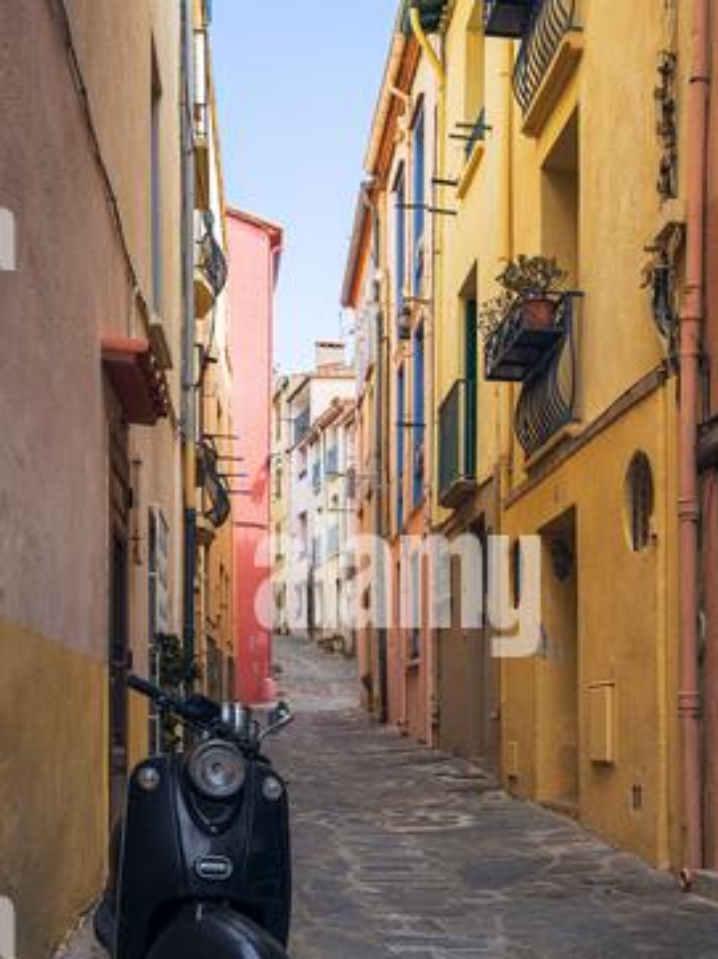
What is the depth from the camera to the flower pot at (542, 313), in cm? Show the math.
Opposite edges: (522, 311), (557, 311)
Actual span across the view ≈ 25.8 cm
Span in the image = 557 - 522 = 35 px
Focal length ≈ 1390 px
Distance = focal length × actual span / span in the image = 1390 × 25.8 / 35 = 1024.6 cm
